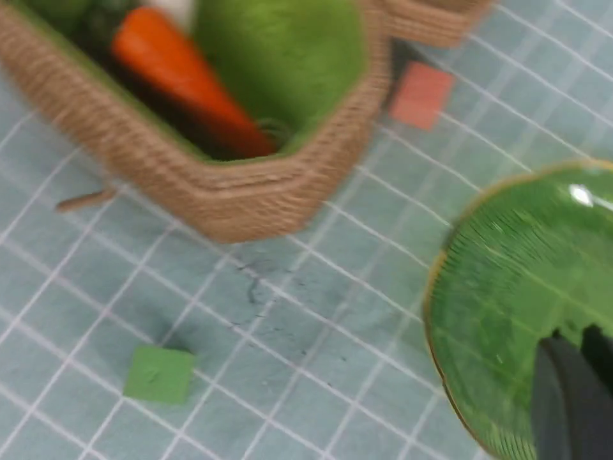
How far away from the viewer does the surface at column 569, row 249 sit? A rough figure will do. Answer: 46 cm.
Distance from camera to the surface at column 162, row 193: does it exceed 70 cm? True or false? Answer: False.
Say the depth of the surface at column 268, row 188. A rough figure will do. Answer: 34 cm.
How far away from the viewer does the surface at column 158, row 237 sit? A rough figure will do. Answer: 45 cm.
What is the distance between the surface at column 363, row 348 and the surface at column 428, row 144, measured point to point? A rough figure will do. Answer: 18 cm.
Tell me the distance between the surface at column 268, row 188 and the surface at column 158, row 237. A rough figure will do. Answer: 15 cm.
